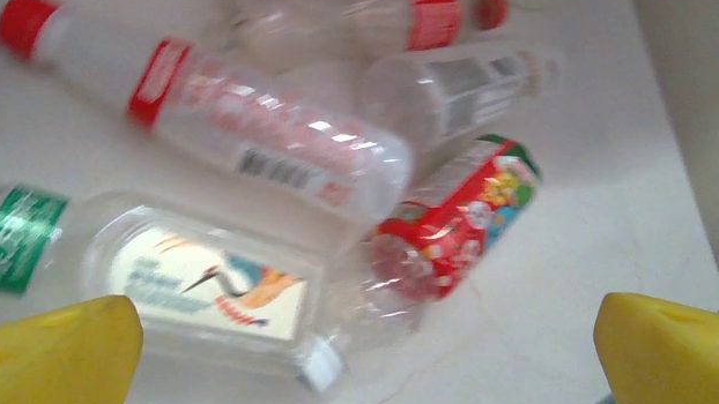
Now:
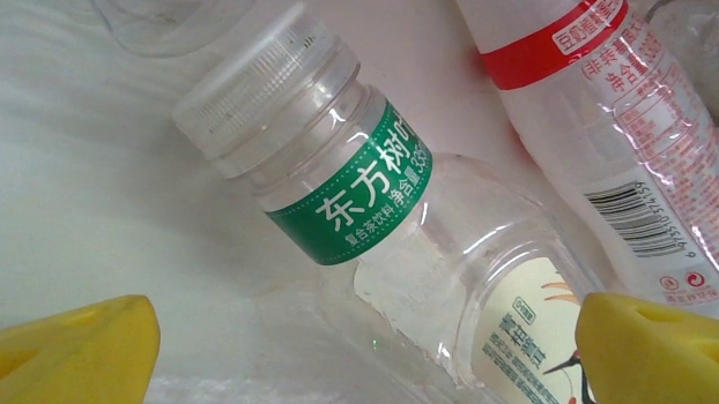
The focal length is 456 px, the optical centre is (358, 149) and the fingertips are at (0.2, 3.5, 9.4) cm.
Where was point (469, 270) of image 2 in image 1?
[89, 260]
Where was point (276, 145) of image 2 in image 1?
out of view
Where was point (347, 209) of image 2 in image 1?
out of view
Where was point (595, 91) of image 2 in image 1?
[186, 112]
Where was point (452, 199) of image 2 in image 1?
[78, 225]
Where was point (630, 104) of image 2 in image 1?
[210, 109]
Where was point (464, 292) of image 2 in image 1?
[88, 273]
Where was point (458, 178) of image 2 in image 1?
[84, 210]
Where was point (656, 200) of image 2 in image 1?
[266, 154]
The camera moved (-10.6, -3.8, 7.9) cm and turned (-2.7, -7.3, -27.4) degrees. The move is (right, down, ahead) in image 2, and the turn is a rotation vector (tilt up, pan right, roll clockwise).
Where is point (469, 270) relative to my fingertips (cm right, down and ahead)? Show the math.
Match in image 1: (89, 260)
Lens distortion: small
With the camera's turn undone = (89, 260) rotated by (2.7, 7.3, 27.4) degrees = (147, 119)
Shift in x = 147 − 469 = -322 px
Pixels from centre = 147 − 358 = -211 px
Depth = (focal length × move right − pixels from centre × move ahead) ÷ shift = (456 × (-10.6) − (-211) × 7.9) ÷ (-322) = (-4833.6 − (-1666.9)) ÷ (-322) = -3166.7 ÷ (-322) = 9.8 cm
Right of the camera = (x − centre x) × depth ÷ focal length = (469 − 358) × 9.8 ÷ 456 = 2.4 cm
Down from the camera = (y − centre y) × depth ÷ focal length = (270 − 149) × 9.8 ÷ 456 = 2.6 cm
From the fingertips = (right, down, depth) − fingertips = (2.4, 2.6, 9.8) − (0.2, 3.5, 9.4) = (2.2, -0.9, 0.4) cm
If I closed now, would that point be between the fingertips? maybe
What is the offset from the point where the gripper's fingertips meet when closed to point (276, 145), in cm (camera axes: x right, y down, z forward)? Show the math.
Match in image 1: out of view, so can't triangulate
Depth by eye ≈ 9.0 cm
Right of the camera = (x − centre x) × depth ÷ focal length = (276 − 358) × 9.0 ÷ 456 = -1.6 cm
Down from the camera = (y − centre y) × depth ÷ focal length = (145 − 149) × 9.0 ÷ 456 = -0.1 cm
From the fingertips = (right, down, depth) − fingertips = (-1.6, -0.1, 9.0) − (0.2, 3.5, 9.4) = (-1.8, -3.6, -0.4) cm
If I closed now, would that point be between the fingertips? no
